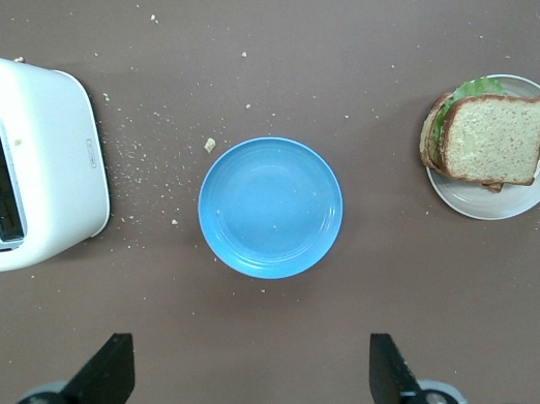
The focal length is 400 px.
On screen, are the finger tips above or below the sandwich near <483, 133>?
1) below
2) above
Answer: 1
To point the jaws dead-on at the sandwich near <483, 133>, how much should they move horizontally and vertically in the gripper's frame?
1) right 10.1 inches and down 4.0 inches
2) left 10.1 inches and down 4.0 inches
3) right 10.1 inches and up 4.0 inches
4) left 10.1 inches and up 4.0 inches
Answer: 3
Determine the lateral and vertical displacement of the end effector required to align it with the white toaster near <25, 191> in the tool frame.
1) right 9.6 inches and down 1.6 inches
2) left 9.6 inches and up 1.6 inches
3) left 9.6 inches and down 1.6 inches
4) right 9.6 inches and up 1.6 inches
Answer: 2
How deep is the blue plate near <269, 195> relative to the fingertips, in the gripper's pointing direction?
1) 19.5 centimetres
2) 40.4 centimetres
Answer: 2
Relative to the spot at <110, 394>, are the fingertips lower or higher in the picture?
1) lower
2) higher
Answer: 2
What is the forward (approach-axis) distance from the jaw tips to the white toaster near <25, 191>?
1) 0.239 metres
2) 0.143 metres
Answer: 1
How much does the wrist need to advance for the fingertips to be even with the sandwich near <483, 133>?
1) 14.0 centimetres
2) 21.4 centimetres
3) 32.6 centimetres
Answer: 3
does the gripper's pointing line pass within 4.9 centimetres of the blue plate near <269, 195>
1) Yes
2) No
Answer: 1
